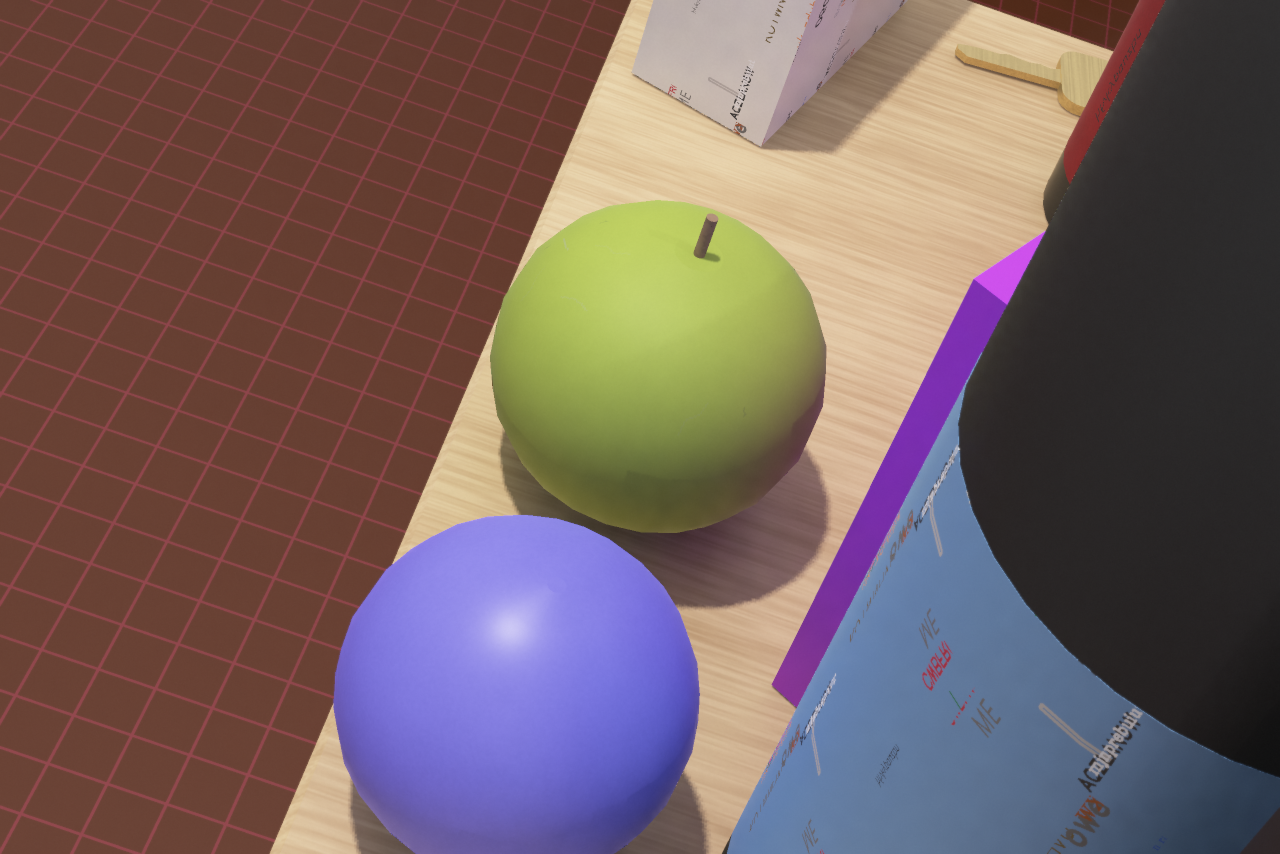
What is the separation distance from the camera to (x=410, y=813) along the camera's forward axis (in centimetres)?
35.6

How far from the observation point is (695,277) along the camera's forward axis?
1.374 feet

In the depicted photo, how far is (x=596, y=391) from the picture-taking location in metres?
0.414

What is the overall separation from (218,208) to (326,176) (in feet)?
0.380

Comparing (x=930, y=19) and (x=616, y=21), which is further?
(x=616, y=21)

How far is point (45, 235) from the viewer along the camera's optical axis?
5.905 feet

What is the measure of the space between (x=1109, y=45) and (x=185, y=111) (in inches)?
43.53

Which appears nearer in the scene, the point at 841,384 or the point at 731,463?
the point at 731,463

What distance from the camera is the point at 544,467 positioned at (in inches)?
16.96

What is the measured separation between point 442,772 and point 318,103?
5.663 ft

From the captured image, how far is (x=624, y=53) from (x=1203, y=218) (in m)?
0.375

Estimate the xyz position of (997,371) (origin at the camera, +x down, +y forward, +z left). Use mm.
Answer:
(-7, 262, -45)

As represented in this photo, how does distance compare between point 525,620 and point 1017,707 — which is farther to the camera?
point 525,620

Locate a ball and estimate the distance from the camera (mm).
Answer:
[516,692], 346 mm

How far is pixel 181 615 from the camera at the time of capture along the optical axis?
5.138 feet

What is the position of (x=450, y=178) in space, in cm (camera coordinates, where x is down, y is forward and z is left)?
(-23.9, 198.3, 18.2)

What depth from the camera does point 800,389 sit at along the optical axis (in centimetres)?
42.7

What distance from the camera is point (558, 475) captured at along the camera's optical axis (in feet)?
1.408
